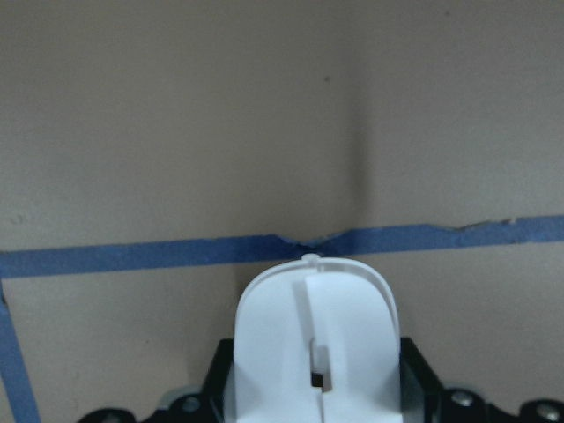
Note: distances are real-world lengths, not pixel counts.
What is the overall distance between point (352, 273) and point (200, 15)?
0.303 feet

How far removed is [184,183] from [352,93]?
6.1 cm

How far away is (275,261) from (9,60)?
0.340 feet

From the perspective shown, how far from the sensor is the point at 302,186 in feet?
0.45

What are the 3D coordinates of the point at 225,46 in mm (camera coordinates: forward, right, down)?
(123, -19, -49)

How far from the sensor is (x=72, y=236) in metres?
0.14

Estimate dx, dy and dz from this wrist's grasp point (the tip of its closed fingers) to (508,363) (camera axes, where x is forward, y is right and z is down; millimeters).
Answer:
(3, 78, 2)

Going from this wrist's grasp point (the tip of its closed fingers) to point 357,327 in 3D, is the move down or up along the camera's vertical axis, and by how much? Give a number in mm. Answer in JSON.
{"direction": "up", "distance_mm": 21}

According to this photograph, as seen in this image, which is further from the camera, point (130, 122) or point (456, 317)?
point (456, 317)

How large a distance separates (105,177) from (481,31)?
5.03 inches

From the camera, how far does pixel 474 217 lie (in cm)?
14.3

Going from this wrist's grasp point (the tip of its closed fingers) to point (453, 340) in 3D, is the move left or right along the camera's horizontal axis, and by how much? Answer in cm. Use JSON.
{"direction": "right", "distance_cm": 5.4}

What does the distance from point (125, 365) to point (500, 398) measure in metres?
0.15

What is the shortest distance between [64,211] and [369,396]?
0.12 meters

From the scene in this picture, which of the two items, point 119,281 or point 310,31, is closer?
point 310,31

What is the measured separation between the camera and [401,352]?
14.0 cm

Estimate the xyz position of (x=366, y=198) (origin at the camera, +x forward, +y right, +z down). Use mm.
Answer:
(139, 27, -3)

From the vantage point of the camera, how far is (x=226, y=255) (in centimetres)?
14.2

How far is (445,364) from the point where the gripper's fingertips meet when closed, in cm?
5.2

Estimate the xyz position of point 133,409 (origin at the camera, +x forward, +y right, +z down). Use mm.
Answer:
(160, -61, 79)

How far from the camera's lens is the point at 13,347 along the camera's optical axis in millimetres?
149

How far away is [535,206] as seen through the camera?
0.470 ft

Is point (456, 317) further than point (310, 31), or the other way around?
point (456, 317)

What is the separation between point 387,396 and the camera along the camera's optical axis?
0.14 metres

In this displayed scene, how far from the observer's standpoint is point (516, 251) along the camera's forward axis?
0.15 meters
